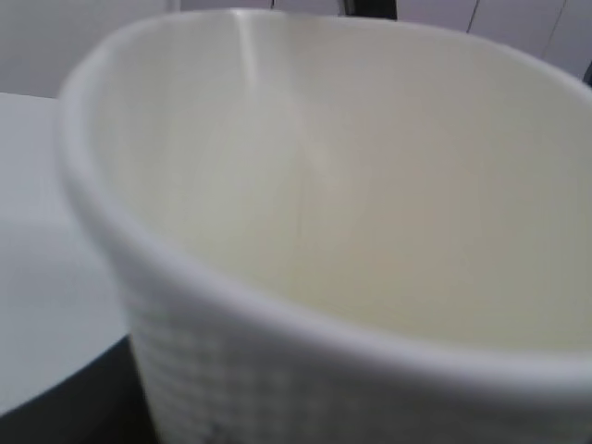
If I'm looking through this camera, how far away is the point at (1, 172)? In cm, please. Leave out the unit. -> 37.4
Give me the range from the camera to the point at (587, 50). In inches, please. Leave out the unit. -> 45.7
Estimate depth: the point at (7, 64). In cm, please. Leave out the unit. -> 63.1
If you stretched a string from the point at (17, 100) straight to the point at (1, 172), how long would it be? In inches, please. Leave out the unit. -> 6.1
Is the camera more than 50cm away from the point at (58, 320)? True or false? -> false
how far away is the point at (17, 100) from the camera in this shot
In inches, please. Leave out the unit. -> 19.3
